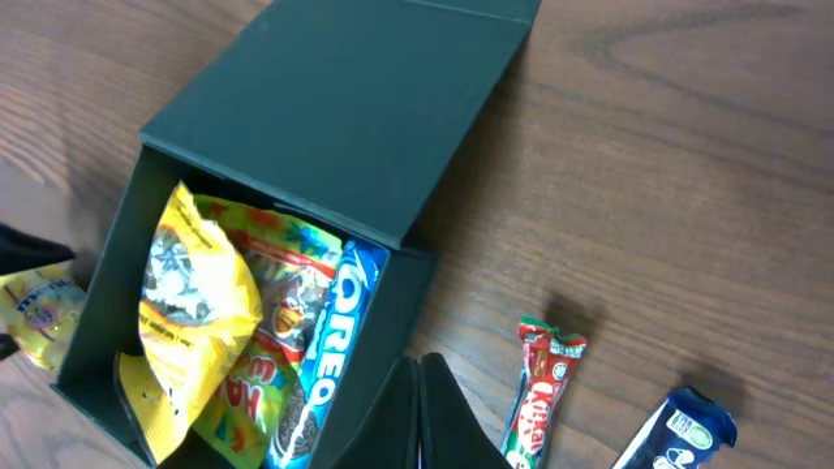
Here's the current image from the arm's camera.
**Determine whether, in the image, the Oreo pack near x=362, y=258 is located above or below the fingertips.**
Above.

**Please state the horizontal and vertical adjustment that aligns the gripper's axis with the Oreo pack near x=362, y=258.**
32 mm to the left and 52 mm down.

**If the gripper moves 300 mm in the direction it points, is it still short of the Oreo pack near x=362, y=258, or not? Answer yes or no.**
No.

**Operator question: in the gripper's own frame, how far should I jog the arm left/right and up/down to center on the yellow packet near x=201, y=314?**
144 mm to the left and 97 mm down.

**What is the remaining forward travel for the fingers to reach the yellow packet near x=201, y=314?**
About 162 mm.

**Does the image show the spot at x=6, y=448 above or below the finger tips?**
Below.

